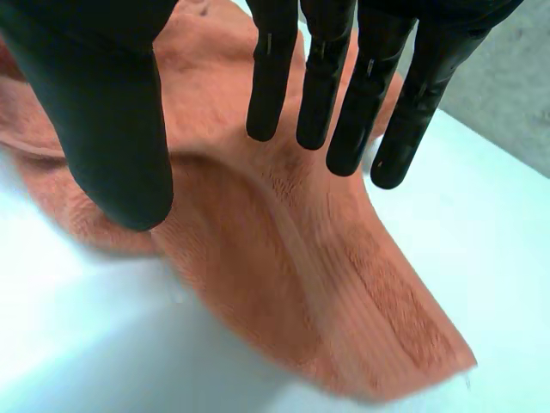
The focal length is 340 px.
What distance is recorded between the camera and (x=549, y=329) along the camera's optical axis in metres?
0.229

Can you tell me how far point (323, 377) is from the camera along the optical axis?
5.88 inches

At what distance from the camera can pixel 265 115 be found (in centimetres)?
15.9

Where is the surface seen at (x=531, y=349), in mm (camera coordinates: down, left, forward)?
(90, -160, 207)

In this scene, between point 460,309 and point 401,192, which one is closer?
point 460,309

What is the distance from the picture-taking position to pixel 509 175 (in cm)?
46.9

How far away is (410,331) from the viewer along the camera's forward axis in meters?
0.171

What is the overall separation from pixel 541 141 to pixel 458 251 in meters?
0.417

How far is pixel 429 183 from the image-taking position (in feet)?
1.121

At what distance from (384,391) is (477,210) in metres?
0.250

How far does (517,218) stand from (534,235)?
0.024 metres

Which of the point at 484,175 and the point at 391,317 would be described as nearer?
the point at 391,317

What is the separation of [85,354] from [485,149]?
58.8cm

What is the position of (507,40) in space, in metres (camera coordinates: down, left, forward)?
(-0.259, -0.372, 0.530)

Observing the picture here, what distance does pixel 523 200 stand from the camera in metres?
0.410

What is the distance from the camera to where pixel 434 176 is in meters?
0.359

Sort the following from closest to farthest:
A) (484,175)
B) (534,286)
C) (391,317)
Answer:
1. (391,317)
2. (534,286)
3. (484,175)

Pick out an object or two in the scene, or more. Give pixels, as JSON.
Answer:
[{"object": "cloth", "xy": [293, 249]}]
